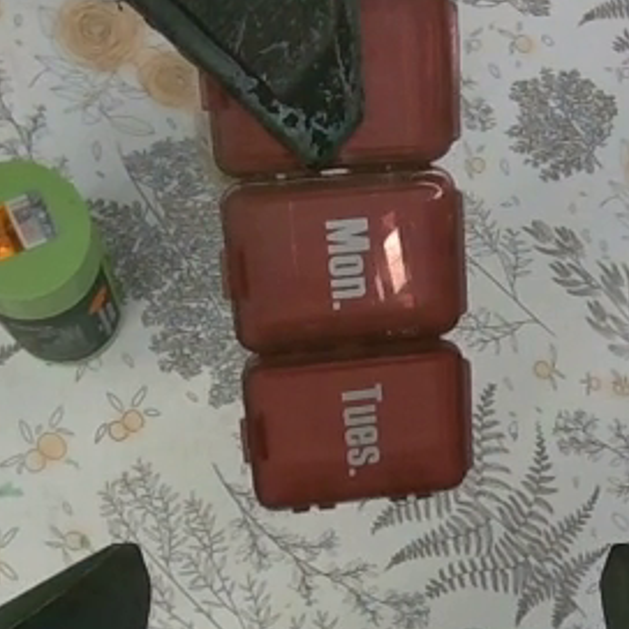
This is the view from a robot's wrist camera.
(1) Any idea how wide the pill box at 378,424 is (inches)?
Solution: Somewhere near 1.0 inches.
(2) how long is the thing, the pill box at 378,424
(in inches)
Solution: About 1.6 inches, I think.
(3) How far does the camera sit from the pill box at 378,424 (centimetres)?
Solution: Estimated at 15.8 centimetres.
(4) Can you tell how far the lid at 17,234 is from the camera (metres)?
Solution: Estimated at 0.304 metres.
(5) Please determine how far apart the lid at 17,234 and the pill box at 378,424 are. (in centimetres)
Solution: Just about 20.2 centimetres.
